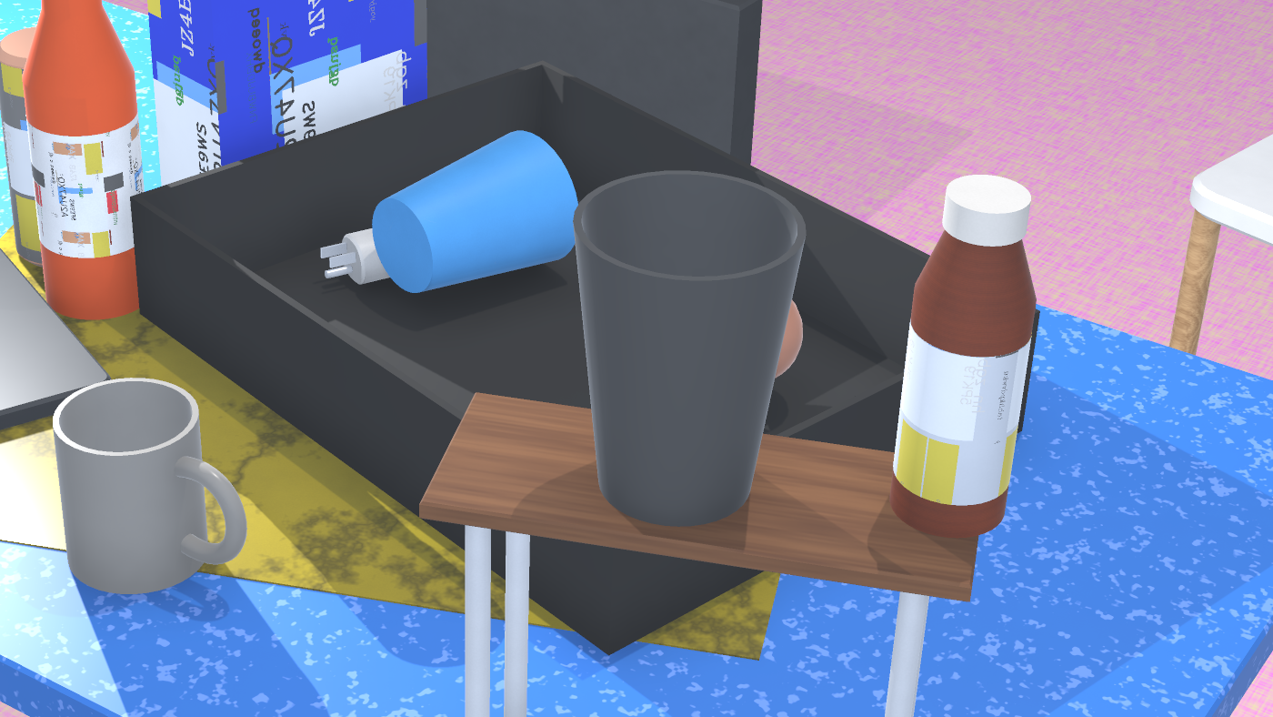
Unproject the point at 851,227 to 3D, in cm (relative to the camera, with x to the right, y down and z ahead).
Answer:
(12.0, -7.3, 128.1)

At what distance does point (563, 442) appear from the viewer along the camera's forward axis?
2.983 feet

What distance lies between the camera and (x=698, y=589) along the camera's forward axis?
1091 mm

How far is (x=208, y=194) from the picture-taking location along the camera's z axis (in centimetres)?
130.2

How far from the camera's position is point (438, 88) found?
115.67 inches

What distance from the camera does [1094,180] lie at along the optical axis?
10.786 feet

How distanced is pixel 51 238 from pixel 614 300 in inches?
22.39

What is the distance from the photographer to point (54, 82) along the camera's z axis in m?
1.23

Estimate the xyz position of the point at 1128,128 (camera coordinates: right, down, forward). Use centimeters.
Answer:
(73.7, -34.4, 344.0)

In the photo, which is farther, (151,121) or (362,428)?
(151,121)

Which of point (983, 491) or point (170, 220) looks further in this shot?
point (170, 220)

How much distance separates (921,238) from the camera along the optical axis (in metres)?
3.12

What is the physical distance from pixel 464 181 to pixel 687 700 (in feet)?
1.26

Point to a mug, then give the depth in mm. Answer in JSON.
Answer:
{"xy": [138, 493], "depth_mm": 1060}

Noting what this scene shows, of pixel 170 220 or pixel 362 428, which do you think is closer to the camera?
pixel 362 428

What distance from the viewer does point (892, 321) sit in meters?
1.28

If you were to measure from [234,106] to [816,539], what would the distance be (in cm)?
58.3

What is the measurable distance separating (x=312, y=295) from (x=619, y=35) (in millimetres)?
1466
